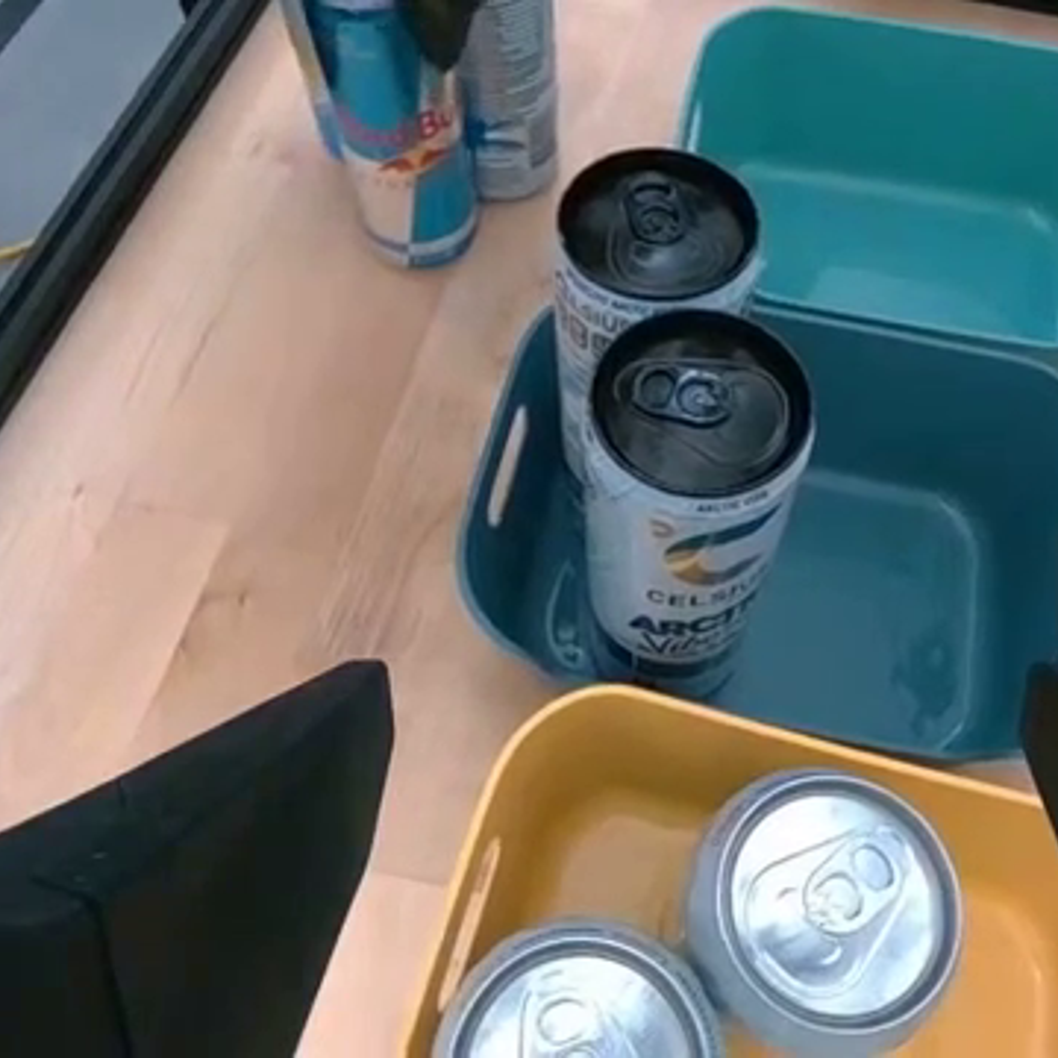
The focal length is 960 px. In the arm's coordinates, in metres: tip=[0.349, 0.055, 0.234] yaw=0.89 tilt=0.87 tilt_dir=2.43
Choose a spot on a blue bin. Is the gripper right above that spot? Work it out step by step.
Blue bin: at (956, 160)
Spot straight below the gripper: (646, 949)
Error right in the picture ~ 0.150 m
Error up in the picture ~ 0.350 m
Picture right, in the arm's axes = (cos(yaw), sin(yaw)) = (cos(0.89), sin(0.89)) = (0.629, 0.777)
Picture up, in the arm's axes = (-sin(yaw), cos(yaw)) = (-0.777, 0.629)
Move = error right * picture right + error up * picture up = 0.150 * (0.629, 0.777) + 0.350 * (-0.777, 0.629) = (-0.178, 0.337) m
Goal = tip + move = (0.349, 0.055) + (-0.178, 0.337) = (0.171, 0.392) m
Distance to move = sqrt((-0.178)**2 + 0.337**2) = 0.381 m
Lined up (within 0.02 m)? 0.381 >= 0.02, so no
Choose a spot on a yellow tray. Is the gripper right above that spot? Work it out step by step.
Yellow tray: at (627, 762)
Spot straight below the gripper: (646, 949)
Error right in the picture ~ -0.007 m
Error up in the picture ~ 0.052 m
Picture right, in the arm's axes = (cos(yaw), sin(yaw)) = (cos(0.89), sin(0.89)) = (0.629, 0.777)
Picture up, in the arm's axes = (-sin(yaw), cos(yaw)) = (-0.777, 0.629)
Move = error right * picture right + error up * picture up = -0.007 * (0.629, 0.777) + 0.052 * (-0.777, 0.629) = (-0.045, 0.027) m
Goal = tip + move = (0.349, 0.055) + (-0.045, 0.027) = (0.304, 0.082) m
Distance to move = sqrt((-0.045)**2 + 0.027**2) = 0.052 m
Lined up (within 0.02 m)? 0.052 >= 0.02, so no
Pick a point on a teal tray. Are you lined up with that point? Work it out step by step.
Teal tray: at (956, 515)
Spot straight below the gripper: (646, 949)
Error right in the picture ~ 0.128 m
Error up in the picture ~ 0.165 m
Picture right, in the arm's axes = (cos(yaw), sin(yaw)) = (cos(0.89), sin(0.89)) = (0.629, 0.777)
Picture up, in the arm's axes = (-sin(yaw), cos(yaw)) = (-0.777, 0.629)
Move = error right * picture right + error up * picture up = 0.128 * (0.629, 0.777) + 0.165 * (-0.777, 0.629) = (-0.048, 0.203) m
Goal = tip + move = (0.349, 0.055) + (-0.048, 0.203) = (0.301, 0.258) m
Distance to move = sqrt((-0.048)**2 + 0.203**2) = 0.209 m
Lined up (within 0.02 m)? 0.209 >= 0.02, so no
